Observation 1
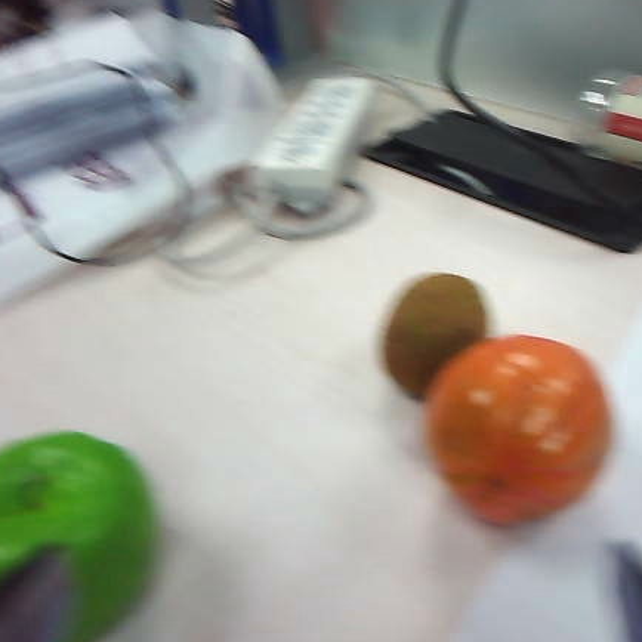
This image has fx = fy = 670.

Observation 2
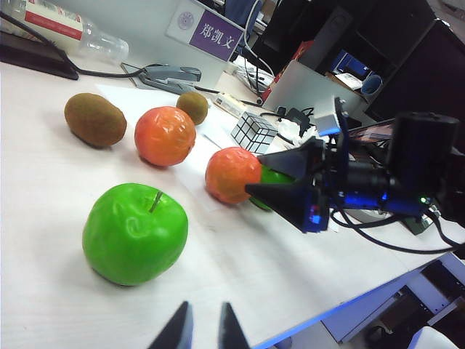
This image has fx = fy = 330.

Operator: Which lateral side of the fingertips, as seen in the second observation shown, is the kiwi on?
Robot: Left
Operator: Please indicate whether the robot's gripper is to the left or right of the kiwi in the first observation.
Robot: Left
